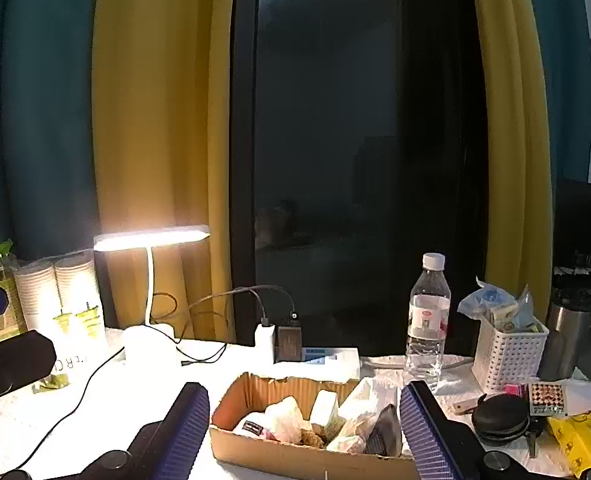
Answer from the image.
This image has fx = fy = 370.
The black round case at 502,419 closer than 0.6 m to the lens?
Yep.
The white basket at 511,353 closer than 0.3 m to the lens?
Nope.
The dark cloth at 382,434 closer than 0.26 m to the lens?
Nope.
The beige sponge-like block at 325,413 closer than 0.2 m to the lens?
Nope.
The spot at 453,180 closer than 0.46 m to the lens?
Nope.
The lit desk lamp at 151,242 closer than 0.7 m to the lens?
Yep.
